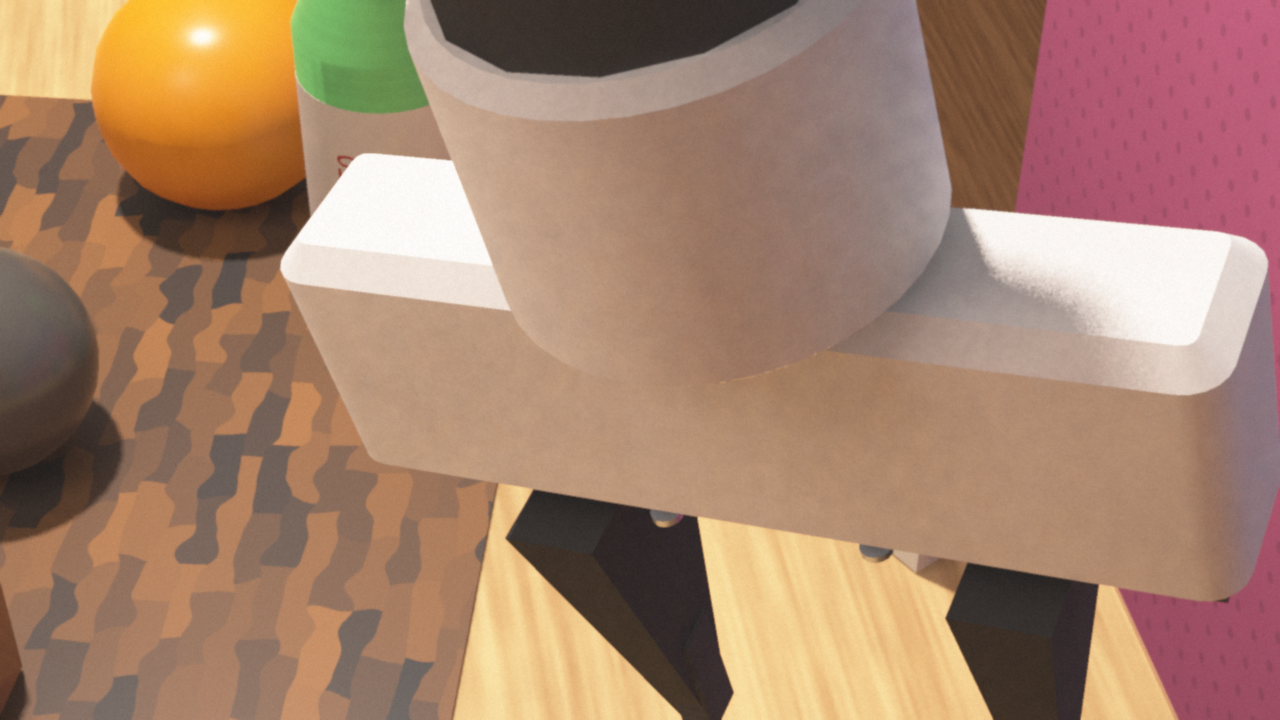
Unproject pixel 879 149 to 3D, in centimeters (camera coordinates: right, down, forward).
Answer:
(2.9, -2.5, 26.2)

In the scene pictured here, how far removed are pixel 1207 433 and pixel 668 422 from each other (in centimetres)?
7.7

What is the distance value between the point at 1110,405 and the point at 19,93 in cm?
60.6

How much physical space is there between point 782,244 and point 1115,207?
0.791 m

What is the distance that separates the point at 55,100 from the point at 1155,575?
58.4cm

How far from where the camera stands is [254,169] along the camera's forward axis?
703 mm

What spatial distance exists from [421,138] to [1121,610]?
0.787ft

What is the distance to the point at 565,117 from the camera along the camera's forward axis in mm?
247

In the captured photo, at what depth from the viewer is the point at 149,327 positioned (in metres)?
0.691

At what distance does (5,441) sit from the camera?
606mm

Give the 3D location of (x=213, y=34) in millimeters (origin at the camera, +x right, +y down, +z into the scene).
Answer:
(-135, -103, 689)

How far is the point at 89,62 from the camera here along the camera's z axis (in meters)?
0.810

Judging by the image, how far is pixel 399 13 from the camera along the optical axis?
61.0cm

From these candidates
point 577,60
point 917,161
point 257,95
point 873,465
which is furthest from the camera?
point 257,95

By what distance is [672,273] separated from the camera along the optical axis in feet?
0.856

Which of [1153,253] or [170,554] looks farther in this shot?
[170,554]

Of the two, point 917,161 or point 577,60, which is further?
point 917,161

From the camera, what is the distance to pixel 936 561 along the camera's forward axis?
2.031 ft

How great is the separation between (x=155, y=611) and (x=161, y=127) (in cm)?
17.1

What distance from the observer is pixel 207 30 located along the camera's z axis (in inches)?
27.15

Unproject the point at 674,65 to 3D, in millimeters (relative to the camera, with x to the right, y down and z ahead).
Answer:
(4, -33, 244)

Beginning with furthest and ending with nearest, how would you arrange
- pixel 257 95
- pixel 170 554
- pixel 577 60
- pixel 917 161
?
1. pixel 257 95
2. pixel 170 554
3. pixel 917 161
4. pixel 577 60

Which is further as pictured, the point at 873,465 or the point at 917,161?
the point at 873,465
